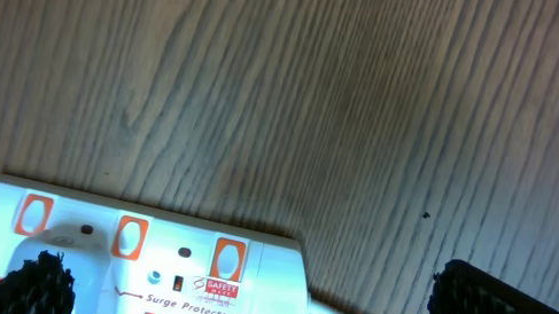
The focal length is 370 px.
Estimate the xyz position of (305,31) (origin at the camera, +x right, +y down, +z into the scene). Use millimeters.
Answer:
(15, -74, 216)

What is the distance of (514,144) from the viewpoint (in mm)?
225

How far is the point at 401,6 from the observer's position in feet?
0.713

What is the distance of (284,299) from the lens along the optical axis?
20.1cm

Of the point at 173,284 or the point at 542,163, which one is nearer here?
the point at 173,284

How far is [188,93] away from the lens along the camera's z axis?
0.217 metres

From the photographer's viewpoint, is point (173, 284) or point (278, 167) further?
point (278, 167)

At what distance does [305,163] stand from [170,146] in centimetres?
8.1

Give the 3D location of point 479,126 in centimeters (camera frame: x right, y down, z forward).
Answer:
(11.8, -1.8, 22.4)

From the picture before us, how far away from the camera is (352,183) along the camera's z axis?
22.4 centimetres

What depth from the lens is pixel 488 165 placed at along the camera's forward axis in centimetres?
22.6

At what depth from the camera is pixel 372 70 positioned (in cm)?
21.9

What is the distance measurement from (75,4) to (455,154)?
9.63 inches

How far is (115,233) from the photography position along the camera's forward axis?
19.8cm

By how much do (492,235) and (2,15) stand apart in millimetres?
325

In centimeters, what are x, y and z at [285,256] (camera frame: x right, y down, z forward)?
(0.3, 5.3, 20.4)

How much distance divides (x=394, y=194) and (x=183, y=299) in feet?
0.440

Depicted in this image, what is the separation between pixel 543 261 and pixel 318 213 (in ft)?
0.450

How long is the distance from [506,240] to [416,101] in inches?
3.91

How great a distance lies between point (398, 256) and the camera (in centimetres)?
22.8
